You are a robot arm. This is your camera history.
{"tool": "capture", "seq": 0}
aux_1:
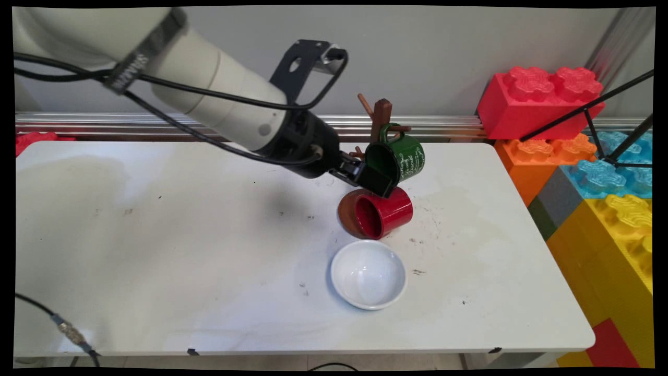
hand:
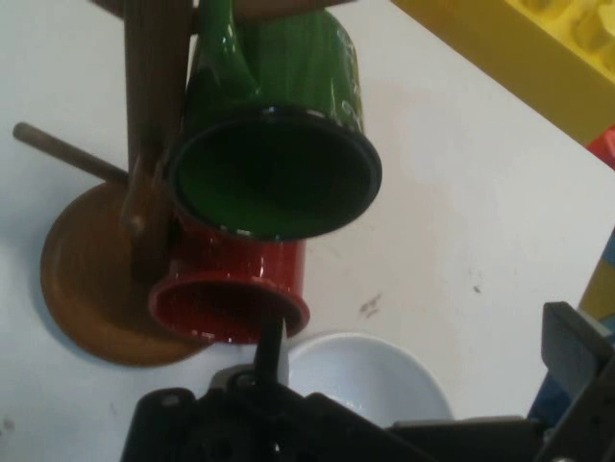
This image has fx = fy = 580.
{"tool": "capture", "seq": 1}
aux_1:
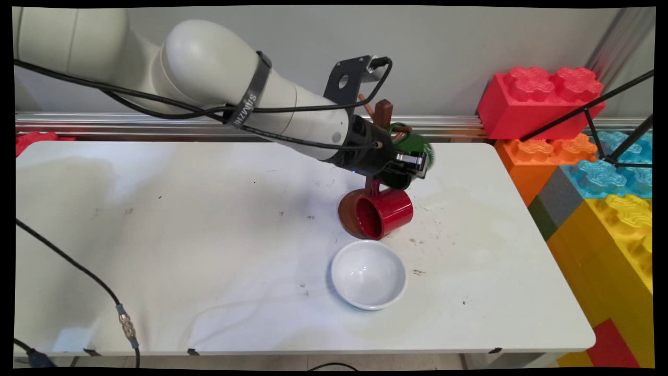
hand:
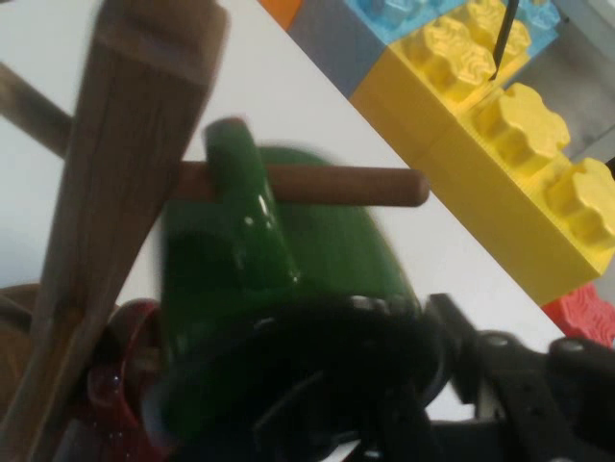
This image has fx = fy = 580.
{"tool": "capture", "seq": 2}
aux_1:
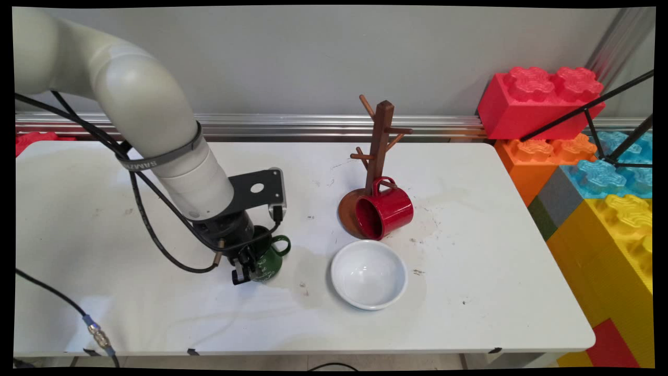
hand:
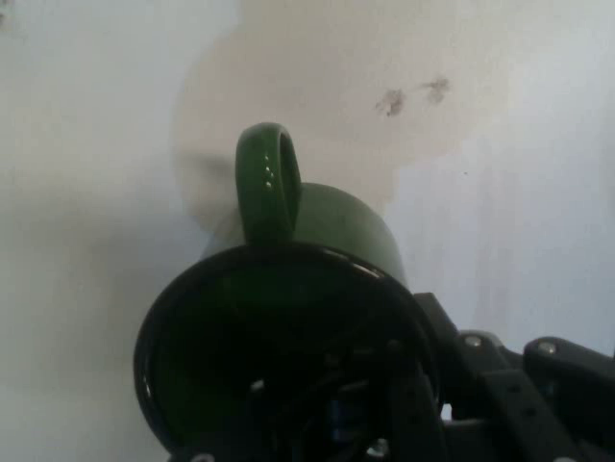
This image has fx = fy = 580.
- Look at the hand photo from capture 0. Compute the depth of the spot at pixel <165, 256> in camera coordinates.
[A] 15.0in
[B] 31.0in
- A
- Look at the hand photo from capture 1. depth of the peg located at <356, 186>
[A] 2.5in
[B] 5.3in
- B
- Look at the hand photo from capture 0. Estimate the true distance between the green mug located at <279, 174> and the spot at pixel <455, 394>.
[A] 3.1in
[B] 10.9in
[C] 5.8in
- B
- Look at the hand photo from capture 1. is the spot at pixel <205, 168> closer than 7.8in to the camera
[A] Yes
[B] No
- A
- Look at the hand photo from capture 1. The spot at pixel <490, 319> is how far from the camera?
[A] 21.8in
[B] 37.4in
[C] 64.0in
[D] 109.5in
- A
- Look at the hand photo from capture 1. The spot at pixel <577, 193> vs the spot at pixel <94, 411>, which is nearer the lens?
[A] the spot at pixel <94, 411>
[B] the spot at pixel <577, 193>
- A
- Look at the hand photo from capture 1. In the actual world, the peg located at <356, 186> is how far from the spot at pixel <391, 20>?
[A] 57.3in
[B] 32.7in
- B
